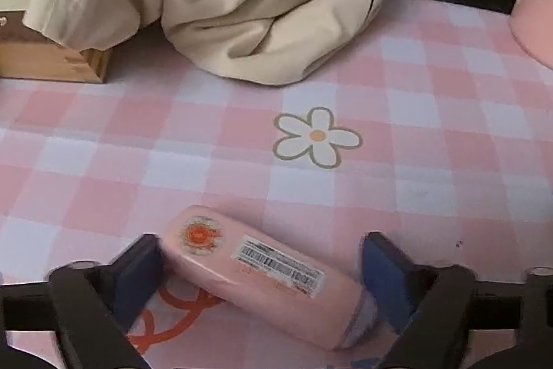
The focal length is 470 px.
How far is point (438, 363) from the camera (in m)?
0.063
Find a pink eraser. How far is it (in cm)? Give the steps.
Pixel: (223, 255)
Edges: (251, 313), (285, 245)
Size in pixels = √((285 - 251)² + (313 - 245)²) = 76 px
Actual size ≈ 2.4 cm
Distance from the camera = focal length × actual size / size in pixels = 470 × 2.4 / 76 = 14.8 cm
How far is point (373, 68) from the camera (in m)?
0.249
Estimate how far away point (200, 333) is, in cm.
14.3
